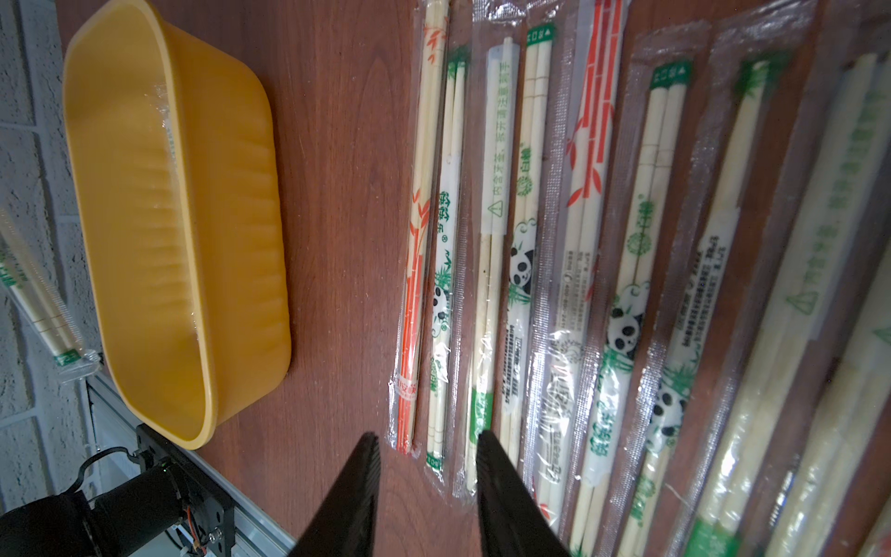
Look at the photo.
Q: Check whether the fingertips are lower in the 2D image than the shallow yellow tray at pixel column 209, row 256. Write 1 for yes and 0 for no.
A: 1.
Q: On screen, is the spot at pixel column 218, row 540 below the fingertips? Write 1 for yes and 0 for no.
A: 1.
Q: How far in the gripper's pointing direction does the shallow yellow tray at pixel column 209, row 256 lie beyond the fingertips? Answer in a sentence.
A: Projected onto the approach axis, the distance from the fingertips to the shallow yellow tray comes to 87mm.
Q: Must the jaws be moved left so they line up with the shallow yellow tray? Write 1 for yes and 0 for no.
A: 1
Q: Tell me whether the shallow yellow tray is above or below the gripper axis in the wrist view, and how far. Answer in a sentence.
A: In the wrist view, the vertical jog that puts the tool tip in line with the shallow yellow tray is 24mm up.
